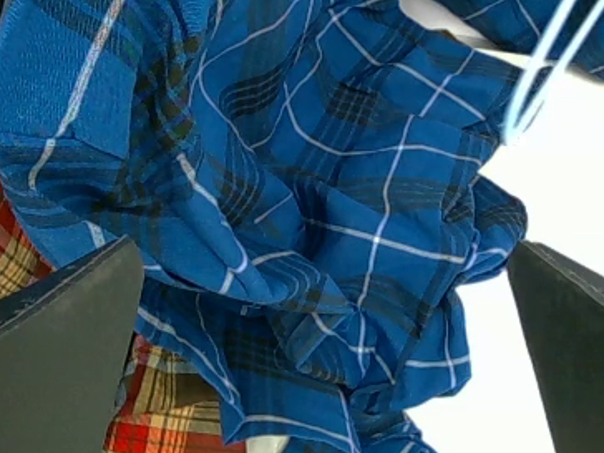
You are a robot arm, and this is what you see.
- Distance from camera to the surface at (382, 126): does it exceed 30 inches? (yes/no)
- no
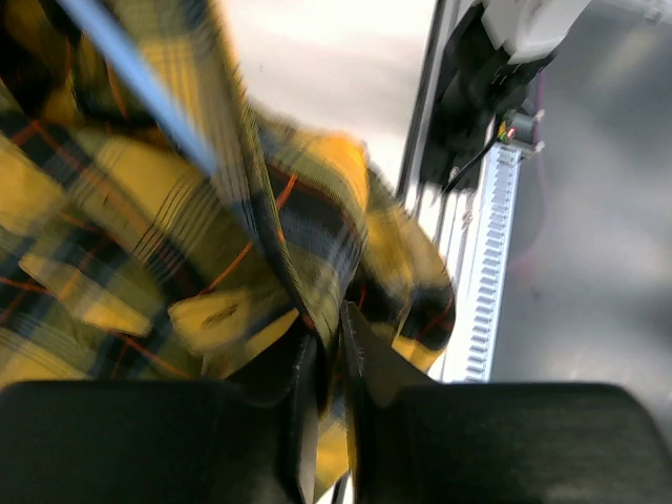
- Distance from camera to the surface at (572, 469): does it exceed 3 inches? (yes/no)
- no
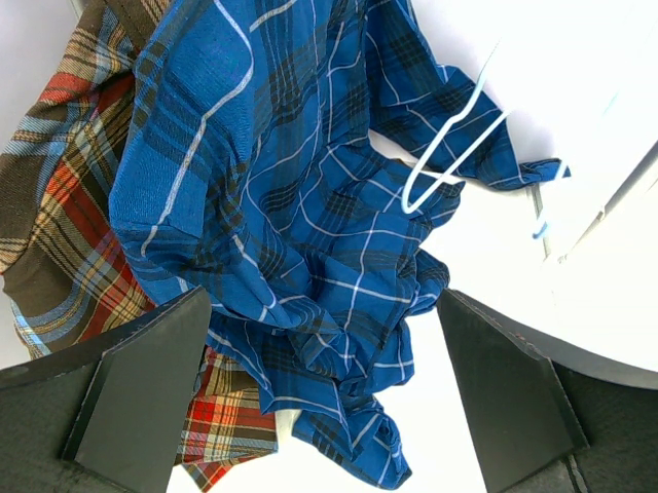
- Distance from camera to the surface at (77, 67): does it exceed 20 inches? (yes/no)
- no
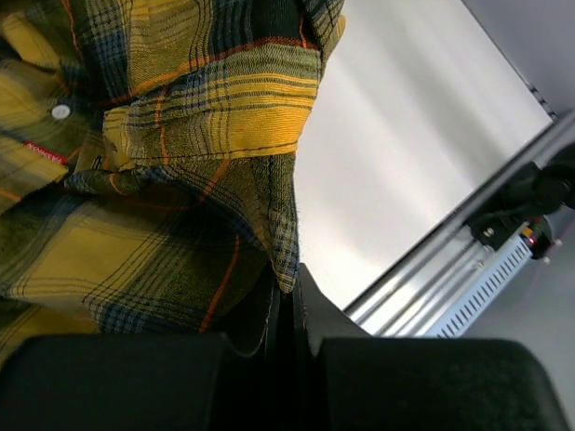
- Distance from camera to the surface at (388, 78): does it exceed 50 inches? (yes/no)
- no
